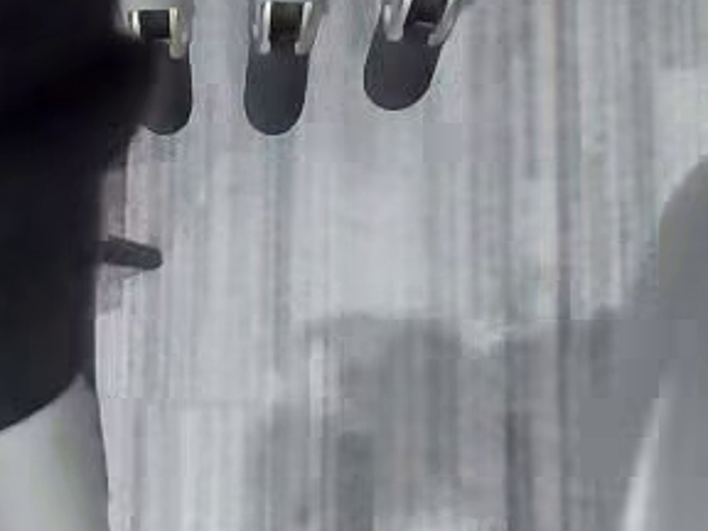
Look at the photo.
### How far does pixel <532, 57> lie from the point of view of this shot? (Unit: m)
0.717 m

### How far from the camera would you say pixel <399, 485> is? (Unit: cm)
65.4 cm

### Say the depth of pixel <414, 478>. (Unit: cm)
65.3 cm

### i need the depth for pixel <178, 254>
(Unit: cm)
75.5 cm

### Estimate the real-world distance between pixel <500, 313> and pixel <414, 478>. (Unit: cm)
15.6 cm

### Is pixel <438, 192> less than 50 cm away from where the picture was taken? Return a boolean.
false

